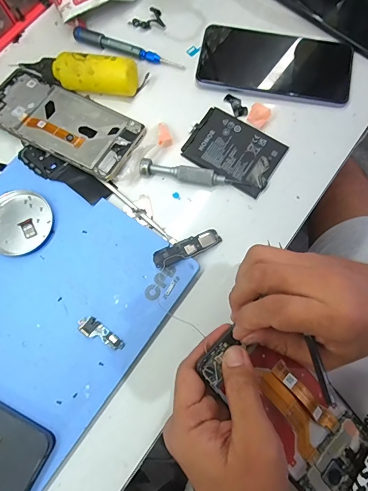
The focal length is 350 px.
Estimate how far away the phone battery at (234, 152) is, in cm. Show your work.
Edges: (193, 128), (272, 173)
Physical size parallel to the image plane ≈ 9.4 cm
Size in the image = √((272 - 193)² + (173 - 128)²) = 91 px
Distance = focal length × physical size / size in the image = 350 × 9.4 / 91 = 36.2 cm
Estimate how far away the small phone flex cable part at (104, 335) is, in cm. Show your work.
Edges: (81, 319), (117, 349)
Physical size parallel to the image plane ≈ 4.2 cm
Size in the image = √((117 - 81)² + (349 - 319)²) = 47 px
Distance = focal length × physical size / size in the image = 350 × 4.2 / 47 = 31.3 cm
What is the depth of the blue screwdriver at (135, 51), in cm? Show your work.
Edges: (73, 30), (184, 69)
Physical size parallel to the image plane ≈ 13.0 cm
Size in the image = √((184 - 73)² + (69 - 30)²) = 118 px
Distance = focal length × physical size / size in the image = 350 × 13.0 / 118 = 38.6 cm
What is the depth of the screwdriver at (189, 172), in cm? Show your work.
Edges: (139, 166), (251, 185)
Physical size parallel to the image plane ≈ 11.4 cm
Size in the image = √((251 - 139)² + (185 - 166)²) = 114 px
Distance = focal length × physical size / size in the image = 350 × 11.4 / 114 = 35.0 cm
